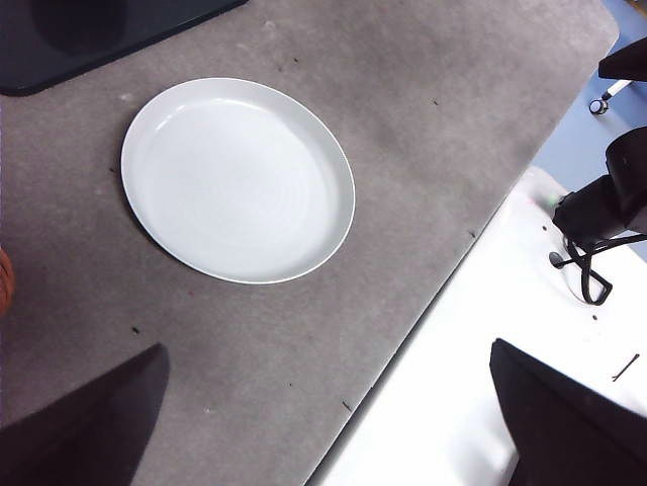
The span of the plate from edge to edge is 19.0cm.
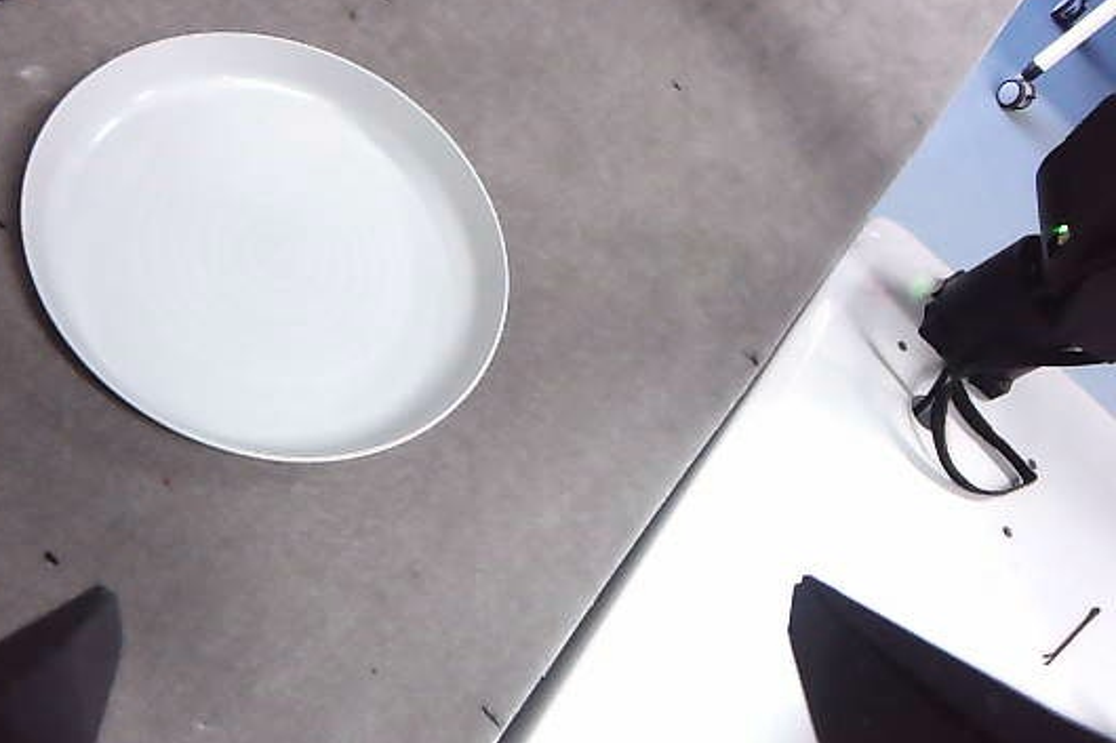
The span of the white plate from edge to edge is 19.0cm.
